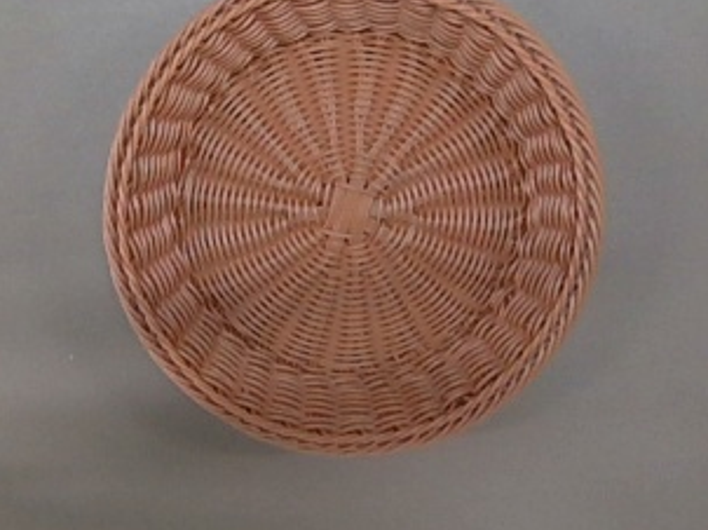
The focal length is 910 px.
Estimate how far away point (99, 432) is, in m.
0.622
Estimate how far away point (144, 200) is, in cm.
55.1
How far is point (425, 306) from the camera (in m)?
0.587
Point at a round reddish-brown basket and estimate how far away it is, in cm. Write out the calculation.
Location: (352, 186)
Opposite edges: (106, 205), (601, 205)
Size in the image = 601 - 106 = 495 px
Actual size ≈ 28.9 cm
Depth = focal length * actual size / size in the image = 910 * 28.9 / 495 = 53.1 cm
